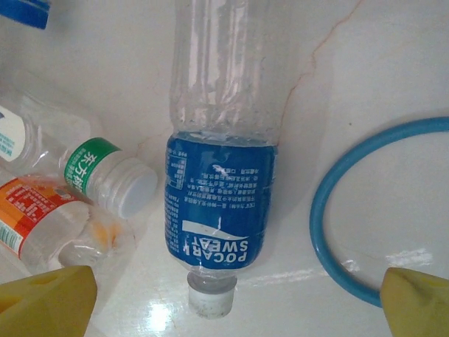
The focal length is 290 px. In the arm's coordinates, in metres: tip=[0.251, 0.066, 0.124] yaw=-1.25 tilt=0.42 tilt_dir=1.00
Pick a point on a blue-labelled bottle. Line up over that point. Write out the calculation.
Blue-labelled bottle: at (220, 200)
Where the gripper would land: (280, 205)
Error right in the image ≈ -0.023 m
Error up in the image ≈ 0.015 m
Image right, in the arm's axes = (cos(yaw), sin(yaw)) = (cos(-1.25), sin(-1.25)) = (0.315, -0.949)
Image up, in the arm's axes = (-sin(yaw), cos(yaw)) = (0.949, 0.315)
Move = error right × image right + error up × image up = -0.023 × (0.315, -0.949) + 0.015 × (0.949, 0.315) = (0.007, 0.027) m
Target = tip + move = (0.251, 0.066) + (0.007, 0.027) = (0.258, 0.093) m
Length of the move = √(0.007² + 0.027²) = 0.028 m
Lined up already (within 0.02 m)? 0.028 ≥ 0.02, so no
